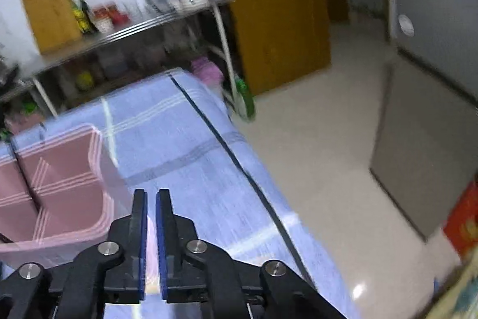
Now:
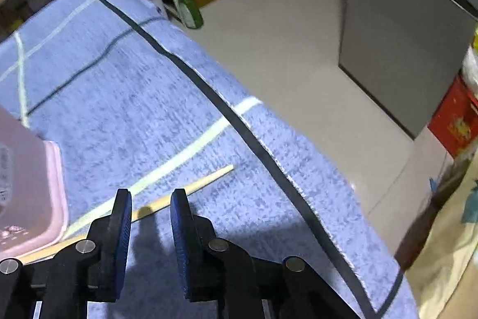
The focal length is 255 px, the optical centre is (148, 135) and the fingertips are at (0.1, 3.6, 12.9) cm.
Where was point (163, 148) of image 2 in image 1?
[233, 237]
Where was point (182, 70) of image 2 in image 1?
[251, 185]
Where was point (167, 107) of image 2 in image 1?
[239, 211]
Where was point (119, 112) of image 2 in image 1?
[205, 207]
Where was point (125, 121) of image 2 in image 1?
[209, 215]
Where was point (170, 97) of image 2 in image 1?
[241, 204]
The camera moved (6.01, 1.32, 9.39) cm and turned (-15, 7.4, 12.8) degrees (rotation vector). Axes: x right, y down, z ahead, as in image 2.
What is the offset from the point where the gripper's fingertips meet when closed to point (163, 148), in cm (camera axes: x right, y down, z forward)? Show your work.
Same point in image 1: (233, 237)
Lens distortion: too large to triangulate
Depth: about 17.3 cm
Right of the camera = (x - centre x) * depth / focal length = (163 - 148) * 17.3 / 255 = 1.0 cm
Down from the camera = (y - centre y) * depth / focal length = (148 - 135) * 17.3 / 255 = 0.9 cm
Offset = (right, down, depth) - fingertips = (1.0, 0.9, 17.3) - (0.1, 3.6, 12.9) = (0.9, -2.7, 4.4) cm
Would the fingertips close on that exact spot? no
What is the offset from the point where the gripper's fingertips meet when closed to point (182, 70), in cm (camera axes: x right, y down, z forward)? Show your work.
Same point in image 1: (251, 185)
Lens distortion: too large to triangulate
Depth: about 19.8 cm
Right of the camera: about 2.7 cm
Down from the camera: about -5.2 cm
Offset = (right, down, depth) - fingertips = (2.7, -5.2, 19.8) - (0.1, 3.6, 12.9) = (2.6, -8.8, 6.9) cm
Would the fingertips close on that exact spot? no
